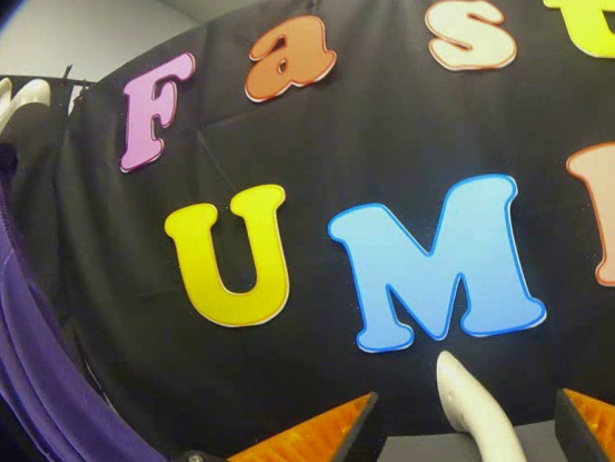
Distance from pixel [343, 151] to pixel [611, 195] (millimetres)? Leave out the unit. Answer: 515
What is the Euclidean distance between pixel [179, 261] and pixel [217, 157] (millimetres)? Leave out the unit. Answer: 266
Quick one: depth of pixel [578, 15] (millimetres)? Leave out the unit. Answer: 499
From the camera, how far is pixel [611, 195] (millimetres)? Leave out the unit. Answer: 480
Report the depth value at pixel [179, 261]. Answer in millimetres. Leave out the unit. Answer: 801
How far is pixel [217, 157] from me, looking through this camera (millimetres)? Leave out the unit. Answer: 790
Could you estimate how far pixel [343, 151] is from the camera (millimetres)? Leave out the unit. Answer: 680
